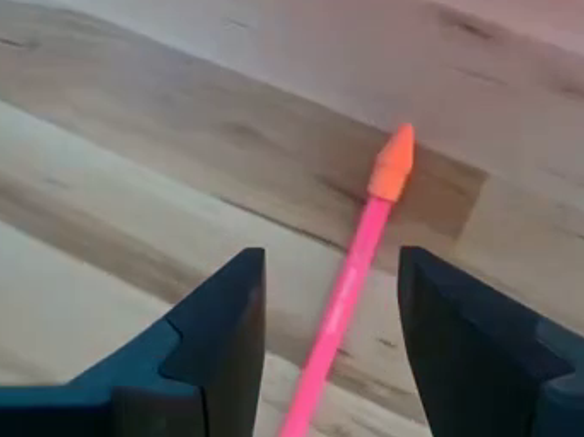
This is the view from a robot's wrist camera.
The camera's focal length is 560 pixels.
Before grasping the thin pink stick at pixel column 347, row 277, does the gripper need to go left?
No
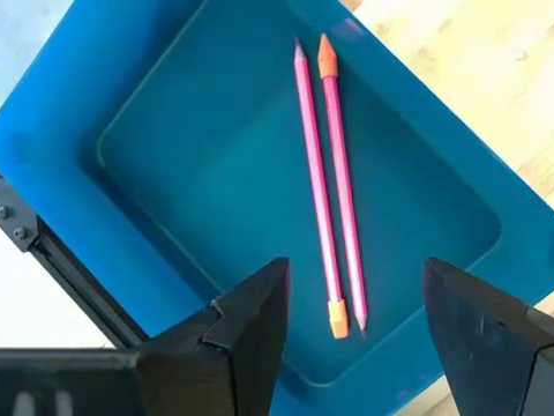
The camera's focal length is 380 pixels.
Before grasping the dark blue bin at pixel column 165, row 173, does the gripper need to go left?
Yes
